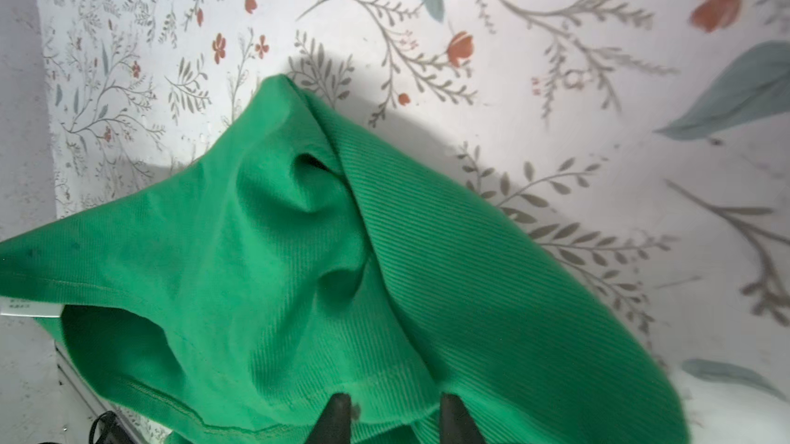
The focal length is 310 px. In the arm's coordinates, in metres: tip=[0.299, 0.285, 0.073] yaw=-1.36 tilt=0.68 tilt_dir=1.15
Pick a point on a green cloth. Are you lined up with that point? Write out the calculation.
Green cloth: at (307, 271)
Going straight down, the gripper lands at: (416, 387)
Gap right in the image ~ -0.051 m
Gap up in the image ~ 0.033 m
Image right, in the arm's axes = (cos(yaw), sin(yaw)) = (cos(-1.36), sin(-1.36)) = (0.209, -0.978)
Image up, in the arm's axes = (-sin(yaw), cos(yaw)) = (0.978, 0.209)
Move = gap right * image right + gap up * image up = -0.051 * (0.209, -0.978) + 0.033 * (0.978, 0.209) = (0.022, 0.057) m
Target = tip + move = (0.299, 0.285) + (0.022, 0.057) = (0.321, 0.342) m
Length of the move = sqrt(0.022**2 + 0.057**2) = 0.061 m
Lined up (within 0.02 m)? 0.061 >= 0.02, so no
